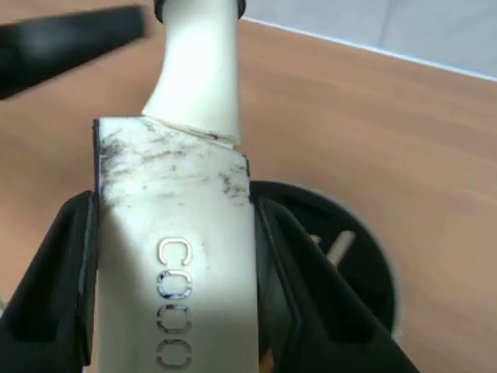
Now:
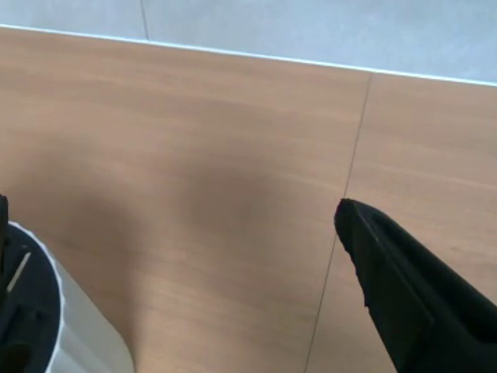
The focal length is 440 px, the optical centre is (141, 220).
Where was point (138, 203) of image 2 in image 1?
[358, 212]
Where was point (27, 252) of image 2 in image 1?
[348, 231]
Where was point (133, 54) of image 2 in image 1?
[358, 61]
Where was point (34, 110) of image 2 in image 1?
[246, 101]
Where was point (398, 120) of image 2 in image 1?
out of view
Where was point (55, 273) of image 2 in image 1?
[387, 258]
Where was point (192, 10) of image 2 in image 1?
[450, 23]
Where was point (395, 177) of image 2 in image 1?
out of view
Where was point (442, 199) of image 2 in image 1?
out of view
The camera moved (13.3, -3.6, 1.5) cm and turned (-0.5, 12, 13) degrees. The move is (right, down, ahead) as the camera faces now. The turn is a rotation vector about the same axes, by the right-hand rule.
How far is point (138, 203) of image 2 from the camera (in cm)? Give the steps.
In image 1: (358, 212)
Lens distortion: small
With the camera's turn undone = (358, 212) rotated by (0.5, -12, -13) degrees = (247, 174)
Parallax in x = 247 − 138 = 109 px
Pixels from centre = 247 − 141 = 106 px
Depth = (focal length × move right − pixels from centre × move ahead) ÷ parallax = (440 × 13.3 − 106 × 1.5) ÷ 109 = (5852 − 159) ÷ 109 = 5693 ÷ 109 = 52.2 cm
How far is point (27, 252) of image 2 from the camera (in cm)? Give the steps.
In image 1: (348, 231)
Lens distortion: small
With the camera's turn undone = (348, 231) rotated by (0.5, -12, -13) degrees = (242, 193)
Parallax in x = 242 − 27 = 215 px
Pixels from centre = 242 − 141 = 101 px
Depth = (focal length × move right − pixels from centre × move ahead) ÷ parallax = (440 × 13.3 − 101 × 1.5) ÷ 215 = (5852 − 151.5) ÷ 215 = 5700.5 ÷ 215 = 26.5 cm
